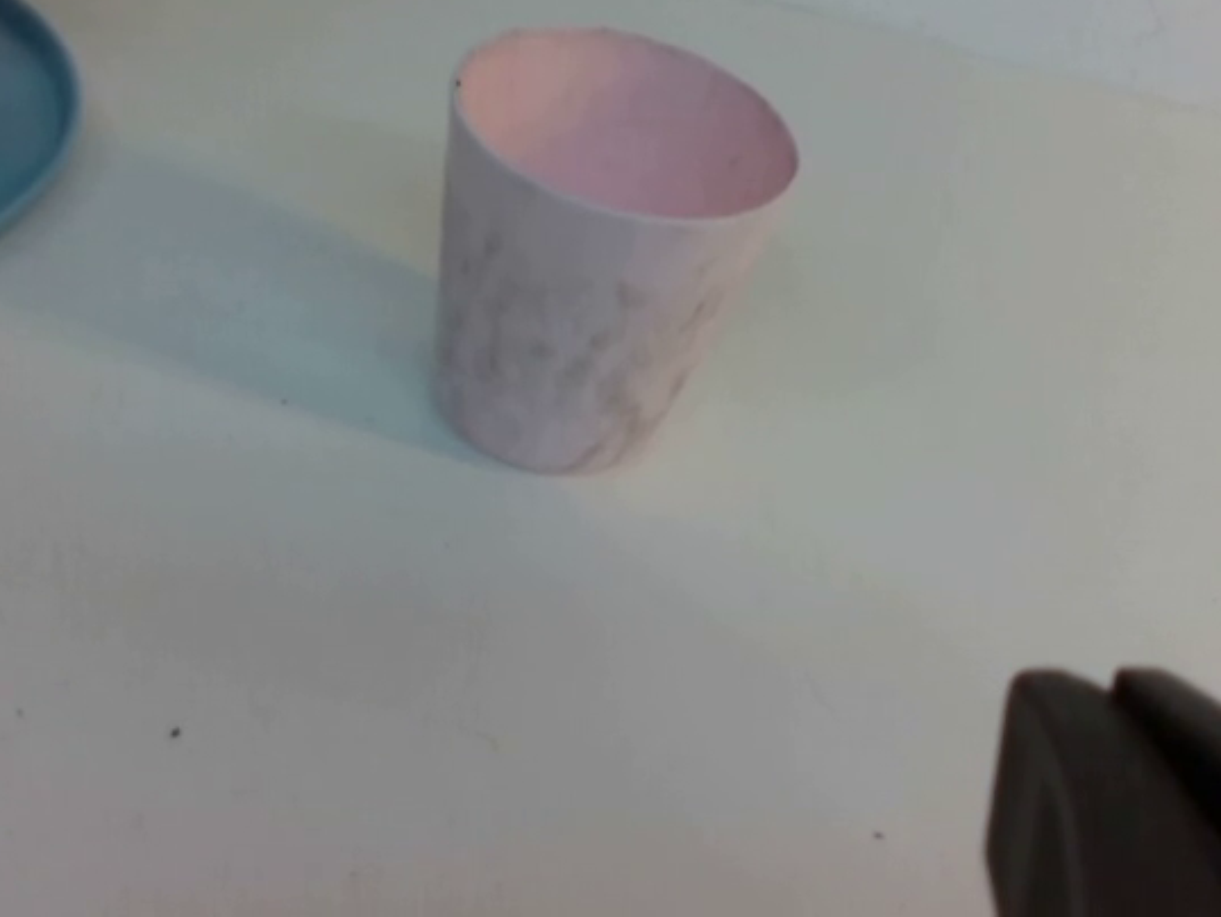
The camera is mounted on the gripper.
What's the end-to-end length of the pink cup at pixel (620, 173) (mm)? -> roughly 104 millimeters
